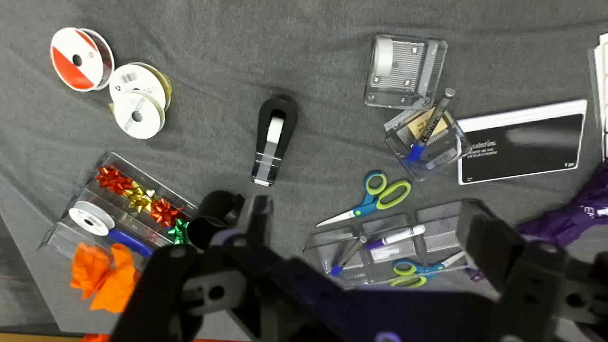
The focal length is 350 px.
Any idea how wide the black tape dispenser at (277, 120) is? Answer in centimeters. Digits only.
5.5

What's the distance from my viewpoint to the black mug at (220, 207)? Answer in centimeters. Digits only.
64.9

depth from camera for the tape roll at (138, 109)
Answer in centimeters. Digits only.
61.2

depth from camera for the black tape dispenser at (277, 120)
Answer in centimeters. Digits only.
57.6

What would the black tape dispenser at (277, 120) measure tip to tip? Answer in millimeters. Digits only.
162

